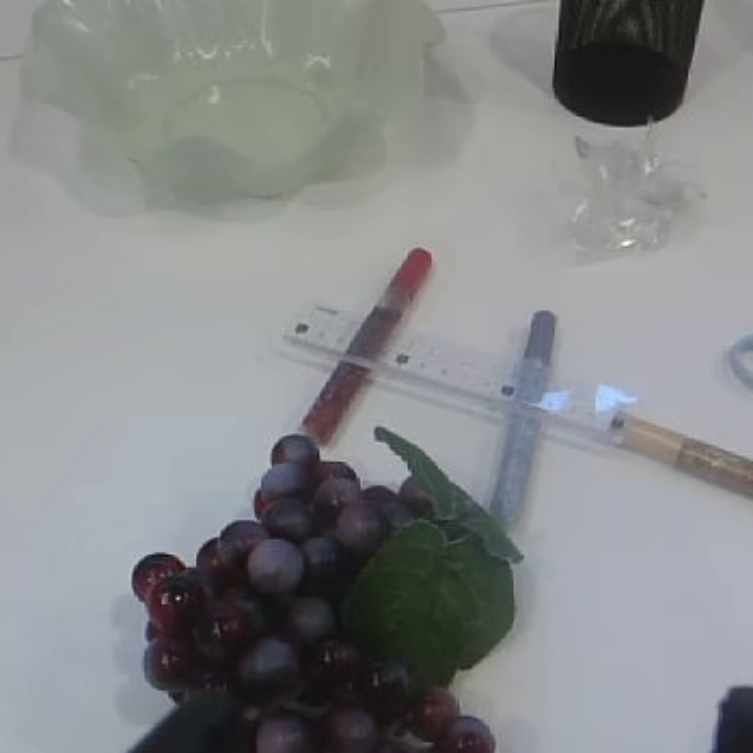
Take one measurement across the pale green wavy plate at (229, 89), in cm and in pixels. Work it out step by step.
Actual size ≈ 18.3 cm
Edges: (50, 103), (415, 103)
Apparent size = 415 - 50 = 365 px
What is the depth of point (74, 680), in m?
0.384
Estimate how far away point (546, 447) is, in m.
0.460
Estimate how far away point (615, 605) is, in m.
0.411
